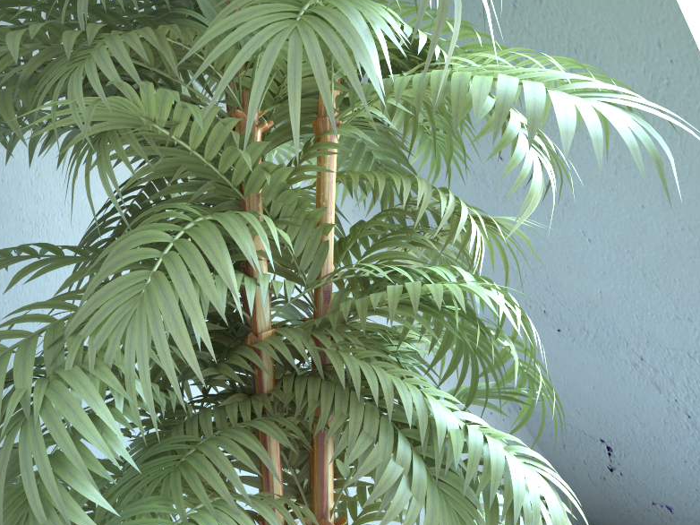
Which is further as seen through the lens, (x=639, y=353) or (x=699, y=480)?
(x=699, y=480)

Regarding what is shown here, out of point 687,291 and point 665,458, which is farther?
point 665,458

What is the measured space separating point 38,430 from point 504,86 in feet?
1.55

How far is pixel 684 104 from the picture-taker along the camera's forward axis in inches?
60.3

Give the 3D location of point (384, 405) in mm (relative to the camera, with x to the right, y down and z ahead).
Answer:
(37, 155, 861)

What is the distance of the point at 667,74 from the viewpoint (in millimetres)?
1513

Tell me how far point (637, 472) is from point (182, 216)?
6.98ft

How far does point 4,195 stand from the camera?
1.80 metres

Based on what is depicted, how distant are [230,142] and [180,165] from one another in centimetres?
6

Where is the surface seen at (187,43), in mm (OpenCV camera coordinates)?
(-170, -229, 823)

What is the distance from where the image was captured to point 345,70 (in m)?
0.57

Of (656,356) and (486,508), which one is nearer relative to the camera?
(486,508)

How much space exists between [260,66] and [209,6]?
0.37 metres

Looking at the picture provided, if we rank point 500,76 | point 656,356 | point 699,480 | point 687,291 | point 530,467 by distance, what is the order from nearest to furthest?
point 500,76 → point 530,467 → point 687,291 → point 656,356 → point 699,480

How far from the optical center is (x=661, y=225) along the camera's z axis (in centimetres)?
177

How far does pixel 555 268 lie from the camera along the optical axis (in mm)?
2097

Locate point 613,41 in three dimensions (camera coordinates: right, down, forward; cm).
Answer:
(50, -42, 154)

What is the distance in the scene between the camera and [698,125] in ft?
5.06

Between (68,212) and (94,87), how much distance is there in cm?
130

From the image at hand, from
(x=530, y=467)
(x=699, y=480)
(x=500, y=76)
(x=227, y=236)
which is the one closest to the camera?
(x=500, y=76)

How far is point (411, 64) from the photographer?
1.08 meters

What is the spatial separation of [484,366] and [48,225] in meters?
1.25

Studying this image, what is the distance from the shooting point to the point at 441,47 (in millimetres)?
1238
